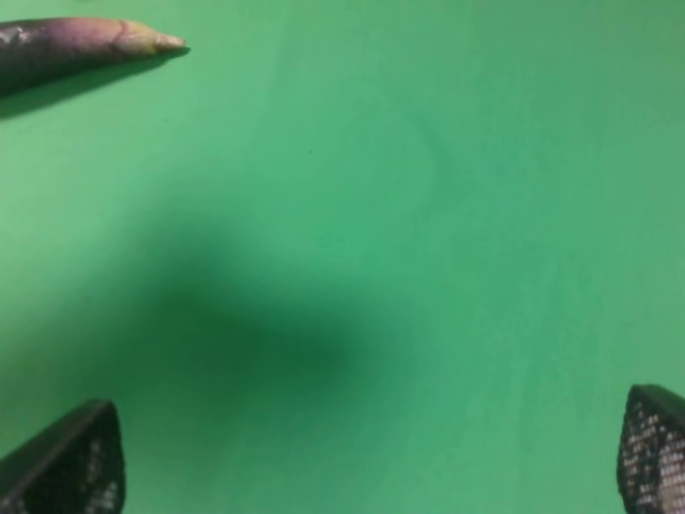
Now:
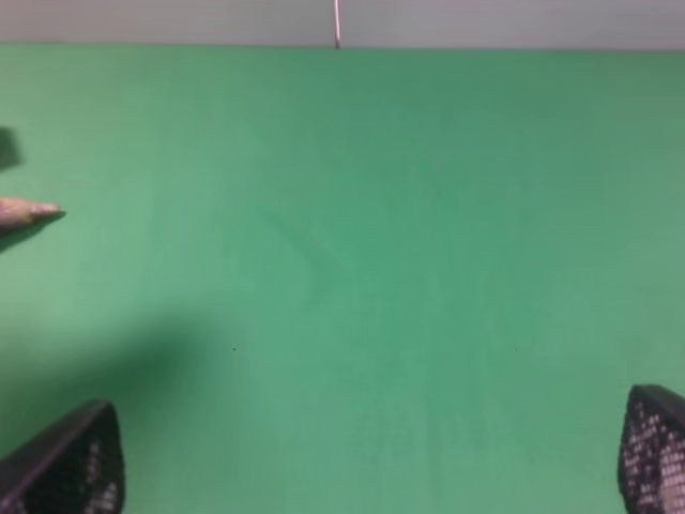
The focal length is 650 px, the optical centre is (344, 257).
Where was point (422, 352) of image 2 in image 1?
[537, 289]
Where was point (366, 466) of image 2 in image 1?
[451, 395]
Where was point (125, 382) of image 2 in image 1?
[223, 247]
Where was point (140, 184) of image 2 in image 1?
[270, 34]
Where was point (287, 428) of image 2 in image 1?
[377, 335]
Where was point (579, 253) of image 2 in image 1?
out of view
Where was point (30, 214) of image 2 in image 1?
[154, 44]
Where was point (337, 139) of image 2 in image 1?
[494, 22]
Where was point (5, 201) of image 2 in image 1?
[131, 25]
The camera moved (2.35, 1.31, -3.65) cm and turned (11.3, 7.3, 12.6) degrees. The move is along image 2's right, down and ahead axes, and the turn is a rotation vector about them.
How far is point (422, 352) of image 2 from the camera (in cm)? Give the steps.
Match in image 1: (537, 289)
Lens distortion: small
With the camera's turn undone = (537, 289) rotated by (-11.3, -7.3, -12.6) degrees = (470, 382)
Shift in x = 470 - 422 = 48 px
Pixels from centre = 470 - 344 = 126 px
Depth = (focal length · move right - pixels from centre · move ahead) / shift = (650 · 2.35 - 126 · (-3.65)) / 48 = (1527.5 - (-459.9)) / 48 = 1987.4 / 48 = 41.4 cm
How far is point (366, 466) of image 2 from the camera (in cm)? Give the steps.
Match in image 1: (451, 395)
Lens distortion: small
With the camera's turn undone = (451, 395) rotated by (-11.3, -7.3, -12.6) degrees = (415, 513)
Shift in x = 415 - 366 = 49 px
Pixels from centre = 415 - 344 = 71 px
Depth = (focal length · move right - pixels from centre · move ahead) / shift = (650 · 2.35 - 71 · (-3.65)) / 49 = (1527.5 - (-259.15)) / 49 = 1786.65 / 49 = 36.5 cm
